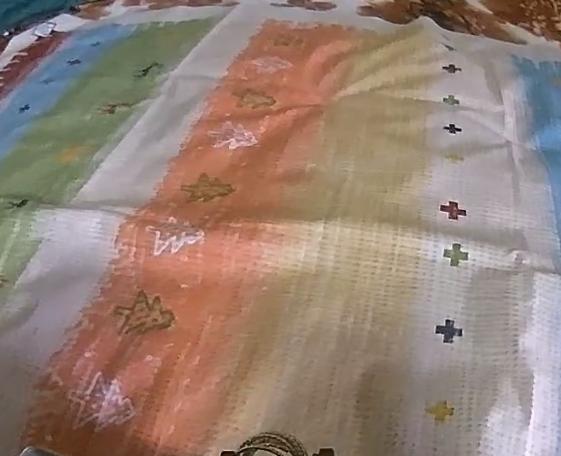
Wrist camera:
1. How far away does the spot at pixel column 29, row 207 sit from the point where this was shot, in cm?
Approx. 40.5 centimeters
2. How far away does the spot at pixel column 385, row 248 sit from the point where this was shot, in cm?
Approx. 35.0 centimeters
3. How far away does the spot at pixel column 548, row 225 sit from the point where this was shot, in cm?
Approx. 36.9 centimeters
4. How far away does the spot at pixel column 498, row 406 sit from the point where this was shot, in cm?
Approx. 26.3 centimeters
